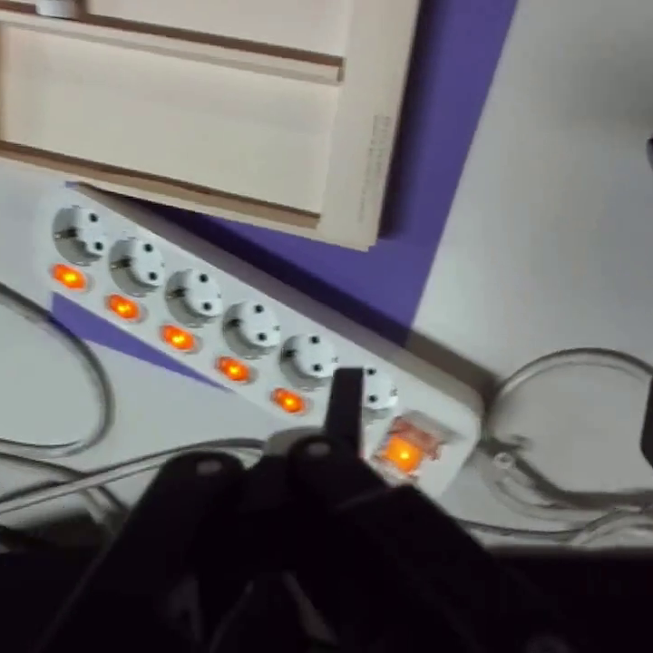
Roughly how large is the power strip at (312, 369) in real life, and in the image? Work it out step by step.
Actual span ≈ 31.4 cm
Endpoints: (39, 221), (469, 455)
Apparent span = √((469 - 39)² + (455 - 221)²) = 490 px
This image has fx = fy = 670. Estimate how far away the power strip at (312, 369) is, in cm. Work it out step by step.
Depth = focal length · actual span / apparent span = 670 · 31.4 / 490 = 42.9 cm
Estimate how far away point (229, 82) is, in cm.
41.0
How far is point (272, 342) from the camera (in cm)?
43.4
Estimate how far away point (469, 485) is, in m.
0.465
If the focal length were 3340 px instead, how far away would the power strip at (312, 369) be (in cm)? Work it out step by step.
Depth = focal length · actual span / apparent span = 3340 · 31.4 / 490 = 214.0 cm
